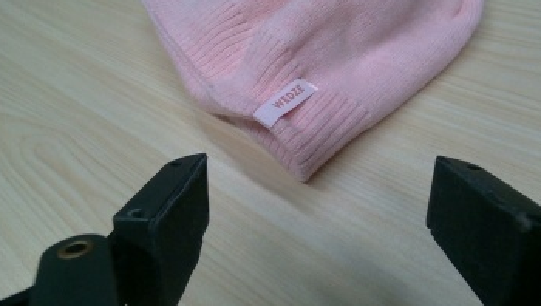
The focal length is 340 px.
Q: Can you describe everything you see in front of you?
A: A pink ribbed knit item lies on a light wood-grain surface, with a small pale tag reading WEDZE near its edge. Two dark gripper fingers reach in from the lower left and the right, with nothing between them but the bare surface.
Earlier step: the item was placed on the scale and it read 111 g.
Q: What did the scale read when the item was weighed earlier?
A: 111 g
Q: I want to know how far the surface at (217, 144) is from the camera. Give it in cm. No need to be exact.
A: 18
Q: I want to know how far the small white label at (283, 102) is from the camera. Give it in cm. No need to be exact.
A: 15
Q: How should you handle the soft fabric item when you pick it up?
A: Pinch a fold gently, without snagging it.
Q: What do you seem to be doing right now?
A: I seem to be approaching a pink knit item on the table, probably to grasp it.
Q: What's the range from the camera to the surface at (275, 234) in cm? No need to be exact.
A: 14
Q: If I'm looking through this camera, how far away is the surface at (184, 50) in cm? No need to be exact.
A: 19
